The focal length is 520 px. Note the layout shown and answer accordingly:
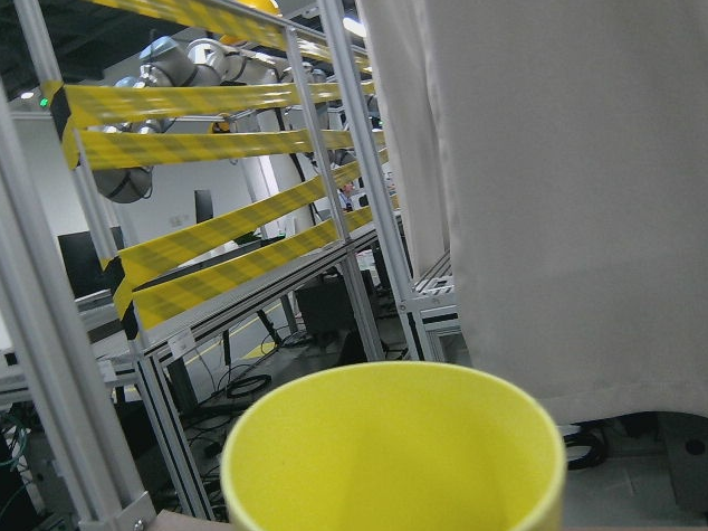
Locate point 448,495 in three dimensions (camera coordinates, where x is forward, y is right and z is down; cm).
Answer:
(15.2, 2.8, 6.8)

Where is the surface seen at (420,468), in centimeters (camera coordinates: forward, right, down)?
(15.3, 2.0, 6.0)

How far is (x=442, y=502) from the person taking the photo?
153 millimetres

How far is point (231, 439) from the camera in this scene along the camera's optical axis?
0.425 feet

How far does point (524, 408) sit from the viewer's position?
0.14m

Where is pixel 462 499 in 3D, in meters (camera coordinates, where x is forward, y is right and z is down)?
(0.151, 0.032, 0.068)

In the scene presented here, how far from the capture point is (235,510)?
0.11m

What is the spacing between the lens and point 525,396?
0.444ft

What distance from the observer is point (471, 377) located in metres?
0.15

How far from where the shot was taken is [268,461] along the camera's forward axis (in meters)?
0.14

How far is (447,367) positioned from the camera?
15.1 cm

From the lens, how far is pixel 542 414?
0.13 meters
